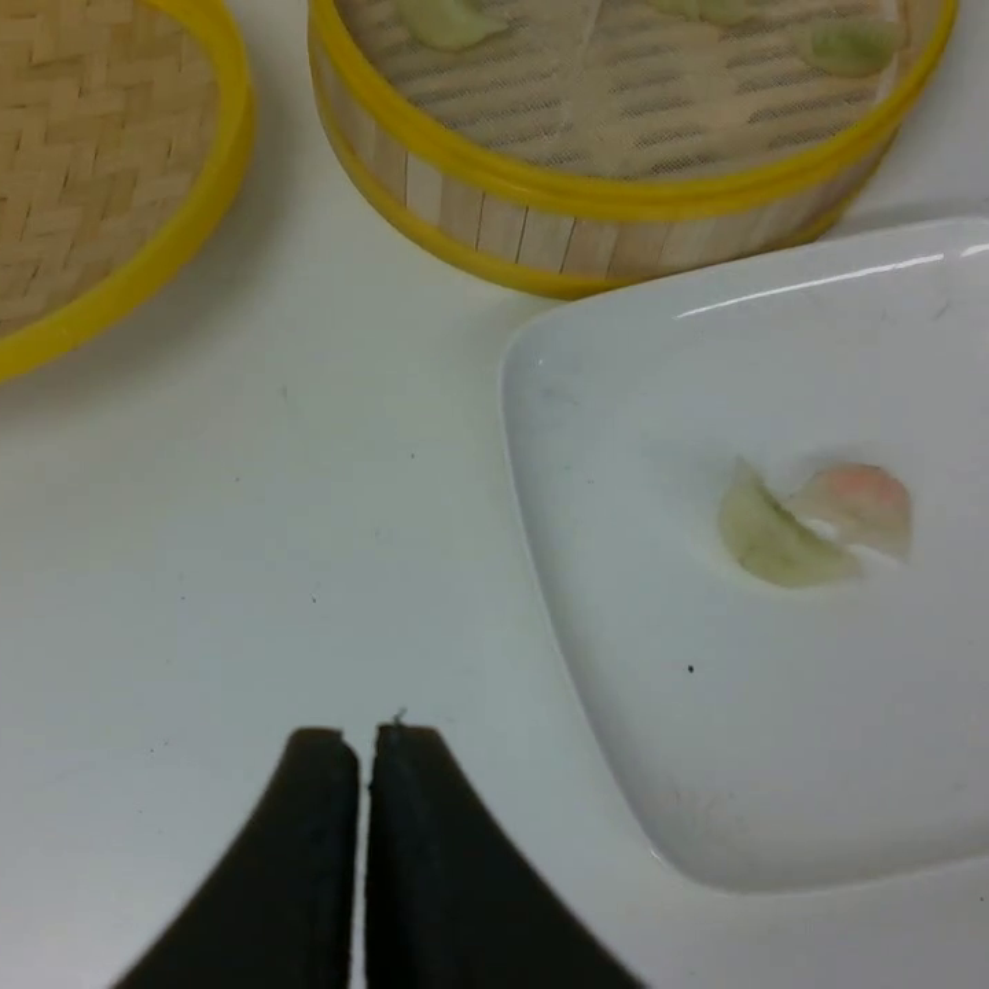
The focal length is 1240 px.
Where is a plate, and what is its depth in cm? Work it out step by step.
Pixel: (896, 769)
Opposite edges: (794, 250), (948, 863)
Apparent size = √((948 - 794)² + (863 - 250)²) = 632 px
Physical size ≈ 23.6 cm
Distance = focal length · physical size / apparent size = 1240 · 23.6 / 632 = 46.3 cm
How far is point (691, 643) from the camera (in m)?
0.45
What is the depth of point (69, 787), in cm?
44.2
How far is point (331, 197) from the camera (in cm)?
53.1
